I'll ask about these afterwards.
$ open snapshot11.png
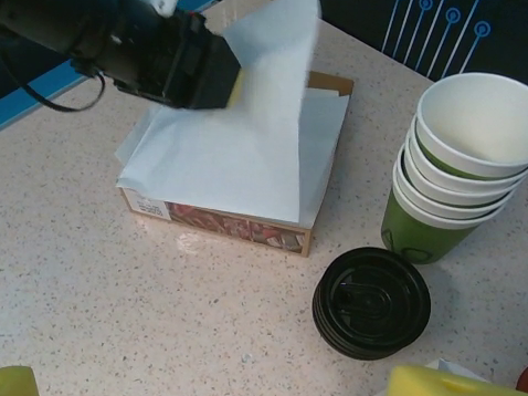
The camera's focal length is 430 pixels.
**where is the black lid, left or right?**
Right.

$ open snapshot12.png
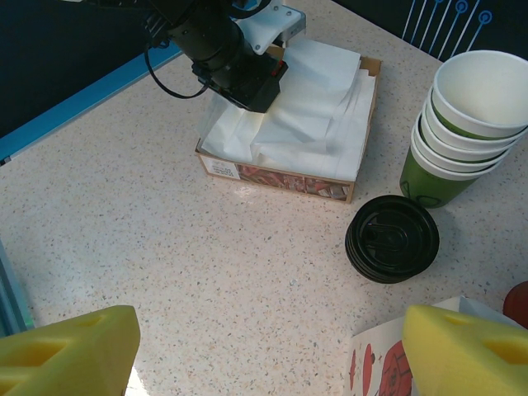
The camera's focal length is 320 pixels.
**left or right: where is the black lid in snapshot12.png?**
Right.

